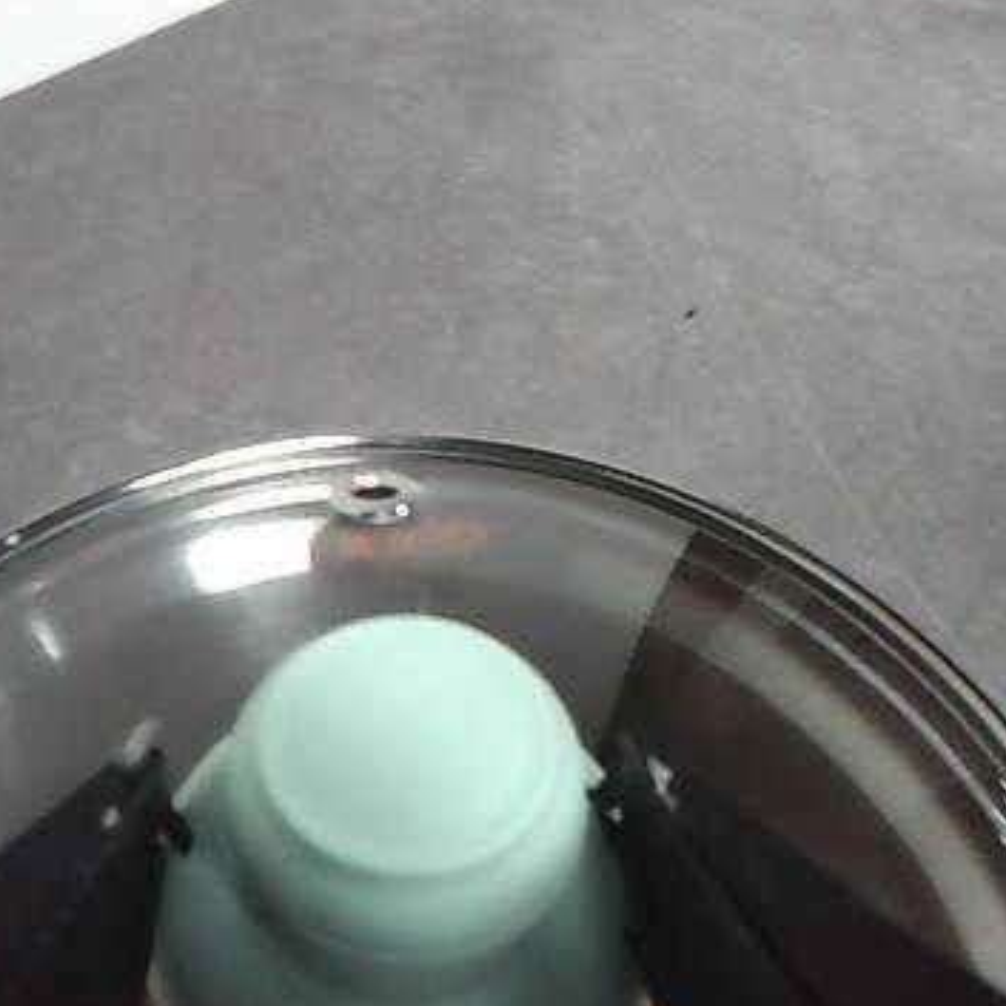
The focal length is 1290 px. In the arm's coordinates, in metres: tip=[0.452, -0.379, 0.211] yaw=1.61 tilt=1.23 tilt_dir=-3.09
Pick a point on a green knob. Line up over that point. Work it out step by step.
Green knob: at (403, 839)
Going straight down, the gripper lands at: (405, 782)
Offset right in the image ≈ 0.000 m
Offset up in the image ≈ -0.014 m
Image right, in the arm's axes = (cos(yaw), sin(yaw)) = (cos(1.61), sin(1.61)) = (-0.039, 0.999)
Image up, in the arm's axes = (-sin(yaw), cos(yaw)) = (-0.999, -0.039)
Move = offset right * image right + offset up * image up = 0.000 * (-0.039, 0.999) + (-0.014) * (-0.999, -0.039) = (0.014, 0.001) m
New position = tip + move = (0.452, -0.379) + (0.014, 0.001) = (0.466, -0.378) m
Length of the move = sqrt(0.014^2 + 0.001^2) = 0.014 m
Lined up before moving (within 0.02 m)? 0.014 < 0.02, so yes
